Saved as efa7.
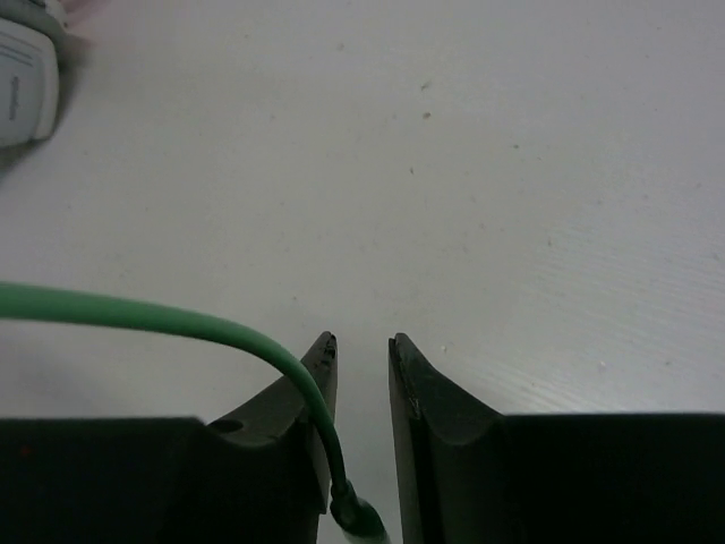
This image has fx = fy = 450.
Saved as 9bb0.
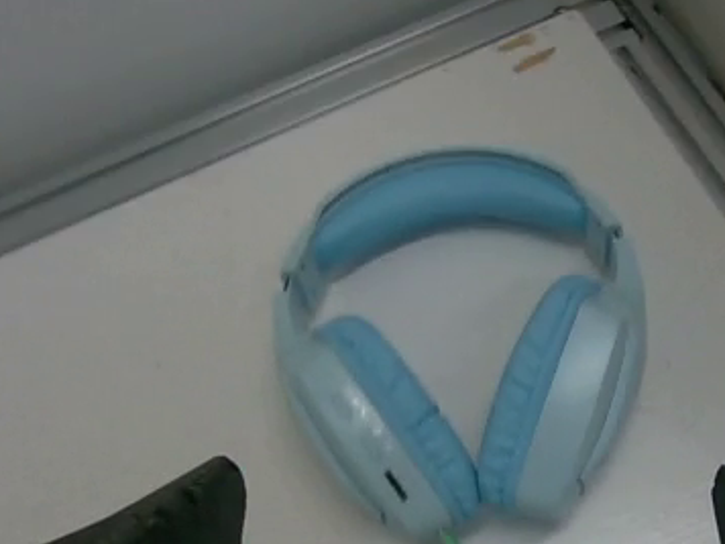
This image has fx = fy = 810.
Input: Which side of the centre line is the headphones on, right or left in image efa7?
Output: Left
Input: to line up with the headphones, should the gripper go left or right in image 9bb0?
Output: Right
